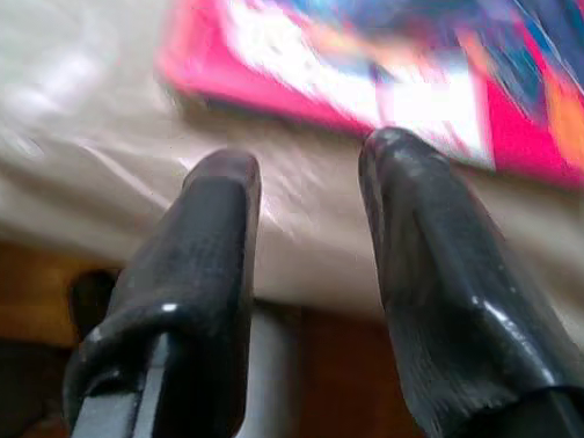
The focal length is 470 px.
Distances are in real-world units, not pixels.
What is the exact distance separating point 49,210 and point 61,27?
0.336 ft

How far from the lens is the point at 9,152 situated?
0.254 metres

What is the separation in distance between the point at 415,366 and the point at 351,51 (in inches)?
7.72

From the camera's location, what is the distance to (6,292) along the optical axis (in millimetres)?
830

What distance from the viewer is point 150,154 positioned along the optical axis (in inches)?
9.67

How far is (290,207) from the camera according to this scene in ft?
0.788

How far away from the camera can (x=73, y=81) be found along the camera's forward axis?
0.247m

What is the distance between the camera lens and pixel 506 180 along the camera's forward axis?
0.230 m

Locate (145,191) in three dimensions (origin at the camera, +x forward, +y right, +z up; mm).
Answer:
(251, -80, 15)

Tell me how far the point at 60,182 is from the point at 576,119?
0.899ft

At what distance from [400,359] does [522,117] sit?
196mm

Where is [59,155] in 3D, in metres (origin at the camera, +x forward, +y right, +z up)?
(0.251, -0.127, 0.034)

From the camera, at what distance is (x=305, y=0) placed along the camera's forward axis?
23.4 cm

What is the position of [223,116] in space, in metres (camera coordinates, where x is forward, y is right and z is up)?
(0.240, -0.036, 0.054)

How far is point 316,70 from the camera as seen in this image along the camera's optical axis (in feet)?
0.769

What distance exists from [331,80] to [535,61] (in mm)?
103

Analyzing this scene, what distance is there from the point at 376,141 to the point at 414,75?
15.5cm

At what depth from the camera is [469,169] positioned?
233 millimetres
